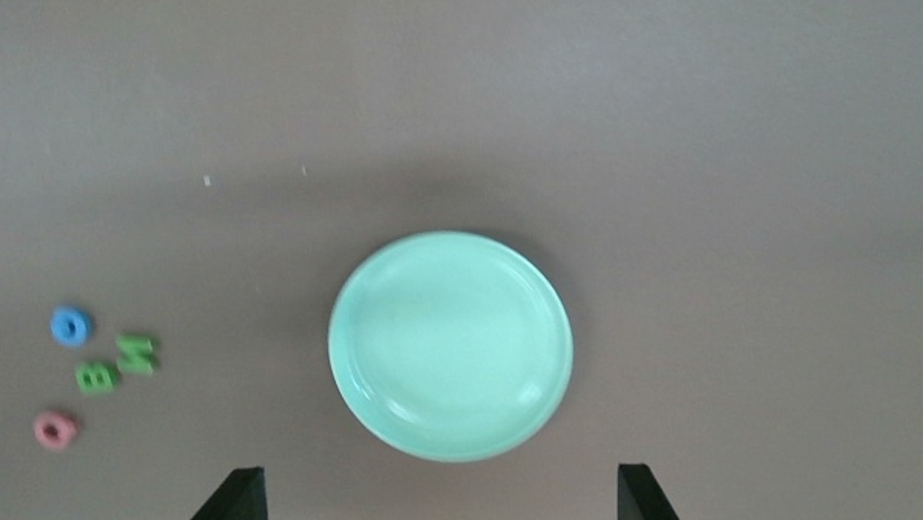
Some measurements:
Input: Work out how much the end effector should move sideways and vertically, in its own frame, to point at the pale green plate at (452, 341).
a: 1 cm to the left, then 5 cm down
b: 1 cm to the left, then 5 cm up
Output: a
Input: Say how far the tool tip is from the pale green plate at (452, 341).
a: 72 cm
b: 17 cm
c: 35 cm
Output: c
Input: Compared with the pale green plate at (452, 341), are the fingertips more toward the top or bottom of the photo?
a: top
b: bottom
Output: b
